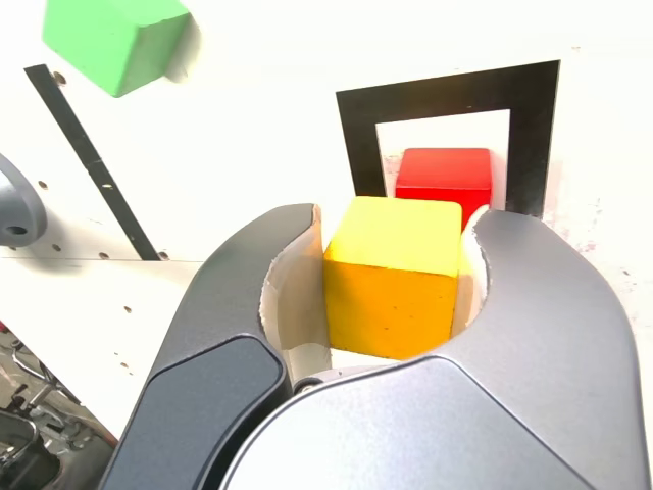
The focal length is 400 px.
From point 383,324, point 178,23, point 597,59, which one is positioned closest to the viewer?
point 383,324

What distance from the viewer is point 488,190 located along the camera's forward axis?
0.526 feet

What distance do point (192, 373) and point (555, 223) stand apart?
0.20 m

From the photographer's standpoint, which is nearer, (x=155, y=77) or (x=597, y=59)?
(x=597, y=59)

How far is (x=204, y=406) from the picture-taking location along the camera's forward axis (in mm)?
63

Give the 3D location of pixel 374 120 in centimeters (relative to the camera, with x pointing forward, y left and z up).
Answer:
(19.9, -2.6, 6.2)

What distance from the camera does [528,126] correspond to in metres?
0.18

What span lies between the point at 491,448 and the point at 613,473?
14 mm

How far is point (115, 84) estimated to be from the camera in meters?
0.18

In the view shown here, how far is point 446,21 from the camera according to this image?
0.541ft

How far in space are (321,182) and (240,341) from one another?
167mm

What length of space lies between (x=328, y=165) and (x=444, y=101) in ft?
0.23

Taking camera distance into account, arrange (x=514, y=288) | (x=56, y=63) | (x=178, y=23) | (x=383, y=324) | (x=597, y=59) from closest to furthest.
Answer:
(x=514, y=288), (x=383, y=324), (x=597, y=59), (x=178, y=23), (x=56, y=63)

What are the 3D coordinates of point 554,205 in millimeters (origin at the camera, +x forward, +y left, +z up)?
(200, -117, 20)

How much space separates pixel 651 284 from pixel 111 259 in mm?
377

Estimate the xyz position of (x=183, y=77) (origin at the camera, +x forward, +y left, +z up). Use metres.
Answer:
(0.214, 0.076, 0.091)

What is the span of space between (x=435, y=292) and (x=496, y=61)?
11.9cm

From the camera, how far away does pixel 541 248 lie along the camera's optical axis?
0.272ft

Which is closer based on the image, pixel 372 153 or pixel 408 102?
pixel 408 102

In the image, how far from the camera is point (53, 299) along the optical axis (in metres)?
0.41

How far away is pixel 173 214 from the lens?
0.922 ft

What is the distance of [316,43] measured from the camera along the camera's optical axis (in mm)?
184
